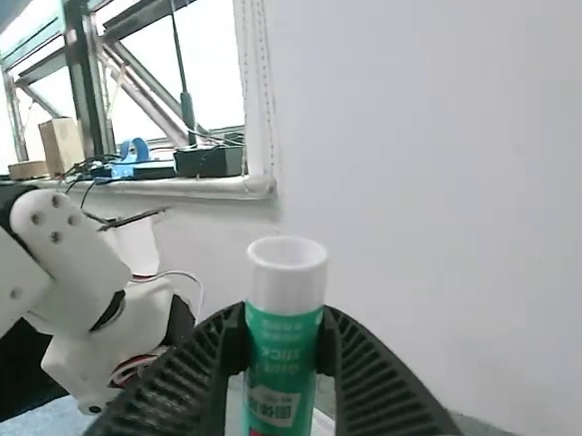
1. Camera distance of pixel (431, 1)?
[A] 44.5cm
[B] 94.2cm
[A]
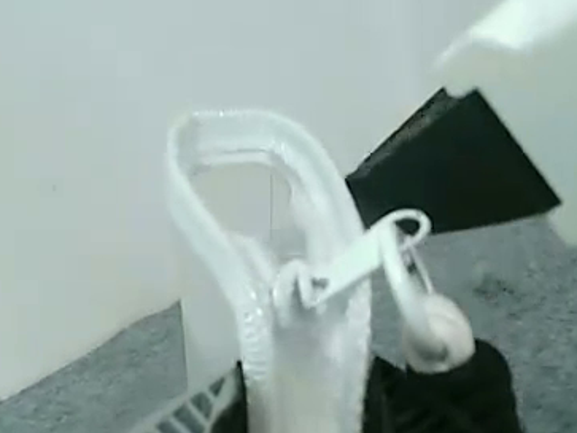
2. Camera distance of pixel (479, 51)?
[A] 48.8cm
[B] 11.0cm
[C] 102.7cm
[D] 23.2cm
[B]
